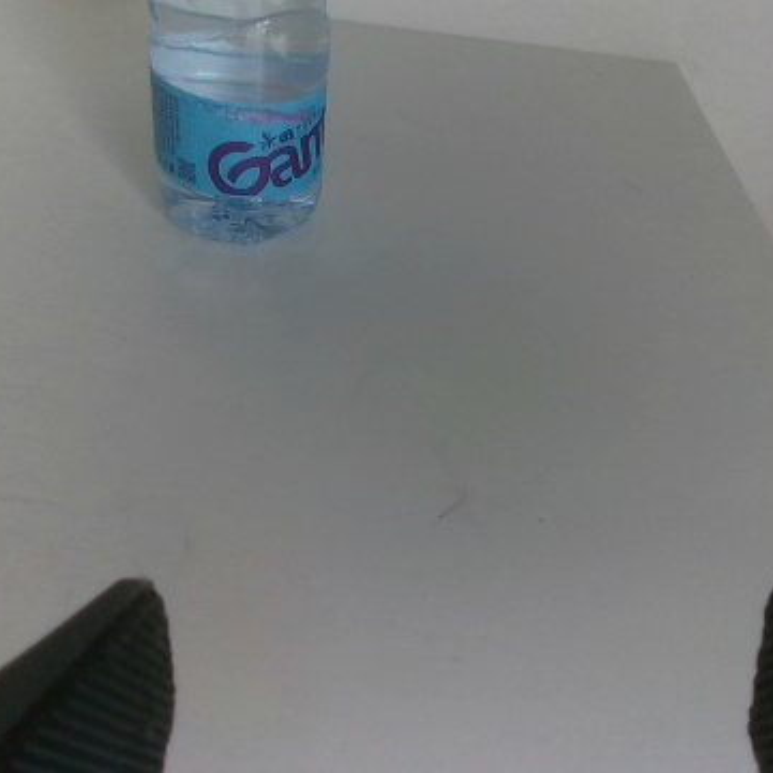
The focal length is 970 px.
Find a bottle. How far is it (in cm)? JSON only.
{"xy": [239, 50], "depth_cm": 34.2}
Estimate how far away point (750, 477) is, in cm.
32.1
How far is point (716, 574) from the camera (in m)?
0.286
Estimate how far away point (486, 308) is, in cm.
38.1
